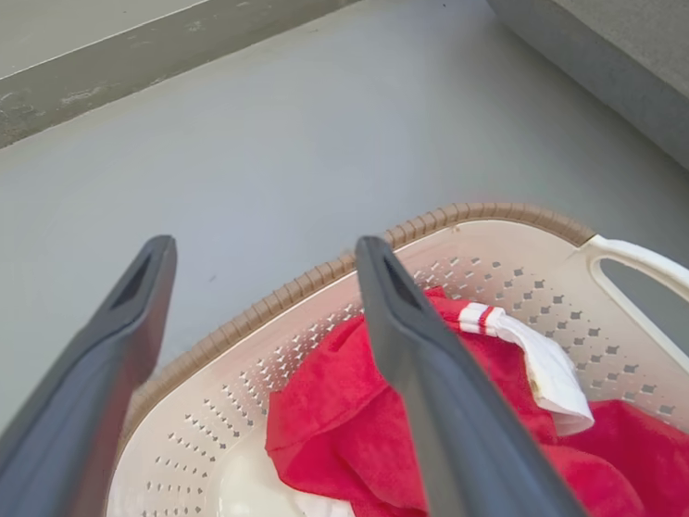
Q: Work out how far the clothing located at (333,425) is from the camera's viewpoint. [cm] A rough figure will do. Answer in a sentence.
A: The clothing located at (333,425) has a depth from the camera of 26 cm.
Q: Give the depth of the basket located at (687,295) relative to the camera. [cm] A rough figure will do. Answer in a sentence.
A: Measured from the camera, the basket located at (687,295) is 24 cm away.
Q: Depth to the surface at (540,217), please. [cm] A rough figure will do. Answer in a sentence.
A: Seen from the camera, the surface at (540,217) lies at a depth of 26 cm.
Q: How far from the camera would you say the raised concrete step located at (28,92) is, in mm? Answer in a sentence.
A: Measured from the camera, the raised concrete step located at (28,92) is 391 mm away.
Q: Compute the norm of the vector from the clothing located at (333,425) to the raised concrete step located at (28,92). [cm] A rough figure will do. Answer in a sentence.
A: The raised concrete step located at (28,92) lies at a distance from the clothing located at (333,425) of about 43 cm.
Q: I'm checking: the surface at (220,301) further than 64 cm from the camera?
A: nope
